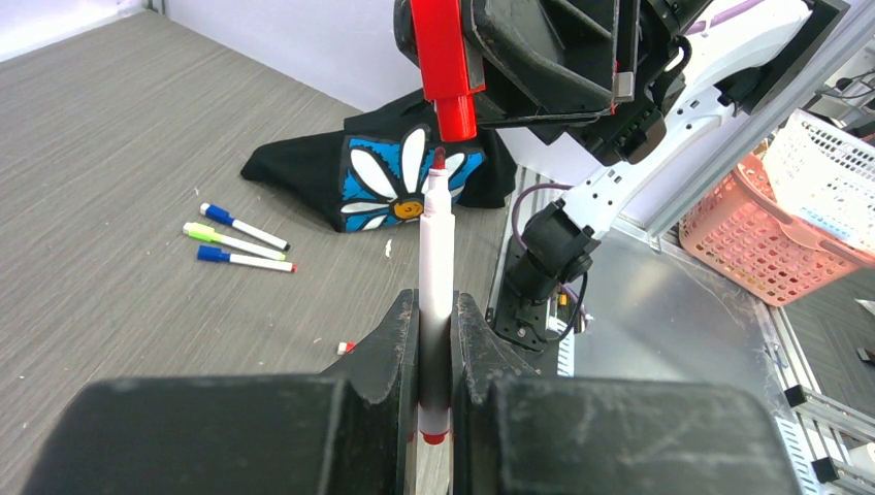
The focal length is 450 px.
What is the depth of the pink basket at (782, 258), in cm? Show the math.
Real size ~ 24.9 cm
Opposite edges: (709, 193), (820, 286)
Size in the image = sqrt((820 - 709)**2 + (286 - 193)**2) = 145 px
Distance from the camera = focal length * real size / size in the image = 450 * 24.9 / 145 = 77.3 cm
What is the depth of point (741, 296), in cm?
83.9
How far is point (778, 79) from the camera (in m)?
0.407
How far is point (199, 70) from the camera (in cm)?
70.0
